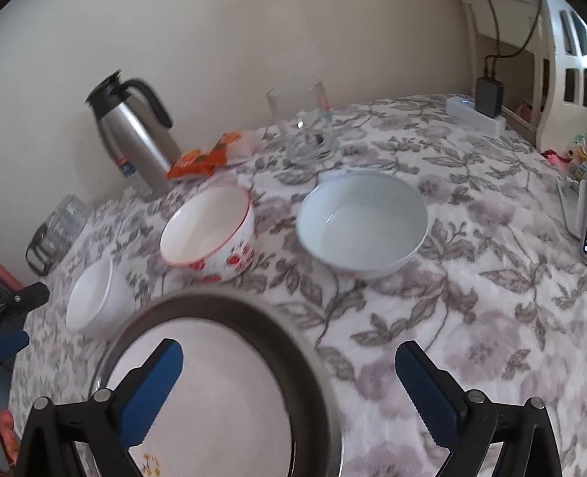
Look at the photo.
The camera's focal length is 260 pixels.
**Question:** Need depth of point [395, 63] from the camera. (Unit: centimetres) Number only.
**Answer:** 43.1

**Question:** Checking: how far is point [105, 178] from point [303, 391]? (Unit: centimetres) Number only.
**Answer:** 74.4

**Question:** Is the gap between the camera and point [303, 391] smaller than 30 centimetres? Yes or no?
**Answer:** yes

